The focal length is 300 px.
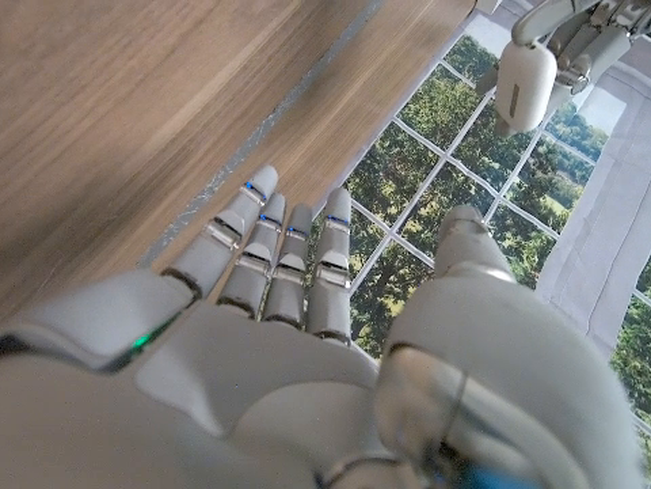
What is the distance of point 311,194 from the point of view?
1.735 ft

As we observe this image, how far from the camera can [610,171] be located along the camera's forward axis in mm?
658

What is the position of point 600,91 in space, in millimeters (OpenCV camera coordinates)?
(622, -319, 733)

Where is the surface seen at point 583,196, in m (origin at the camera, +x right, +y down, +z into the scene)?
(0.512, -0.087, 0.633)

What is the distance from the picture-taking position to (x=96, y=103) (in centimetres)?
17.1

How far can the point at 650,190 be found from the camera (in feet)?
2.13

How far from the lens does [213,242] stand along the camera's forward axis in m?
0.11

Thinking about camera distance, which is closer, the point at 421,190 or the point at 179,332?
the point at 179,332

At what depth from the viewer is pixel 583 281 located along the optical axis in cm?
56.9

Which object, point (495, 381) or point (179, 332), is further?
point (179, 332)

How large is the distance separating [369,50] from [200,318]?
0.45 metres

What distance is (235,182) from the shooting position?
1.063 ft

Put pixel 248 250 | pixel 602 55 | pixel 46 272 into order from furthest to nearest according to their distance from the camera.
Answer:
pixel 602 55 > pixel 46 272 > pixel 248 250

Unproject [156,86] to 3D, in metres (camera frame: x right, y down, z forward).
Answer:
(-0.111, -0.096, 0.196)

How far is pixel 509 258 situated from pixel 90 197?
62.2 cm

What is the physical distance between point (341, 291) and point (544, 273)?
1.926 feet

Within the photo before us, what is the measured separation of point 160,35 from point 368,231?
43.5 cm

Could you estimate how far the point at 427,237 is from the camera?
572 millimetres

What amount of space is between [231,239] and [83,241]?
160 mm

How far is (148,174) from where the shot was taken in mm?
225

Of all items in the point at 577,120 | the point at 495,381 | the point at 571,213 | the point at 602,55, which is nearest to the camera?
the point at 495,381

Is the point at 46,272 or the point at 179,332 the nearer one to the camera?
the point at 179,332

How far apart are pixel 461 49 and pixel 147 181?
0.76 meters
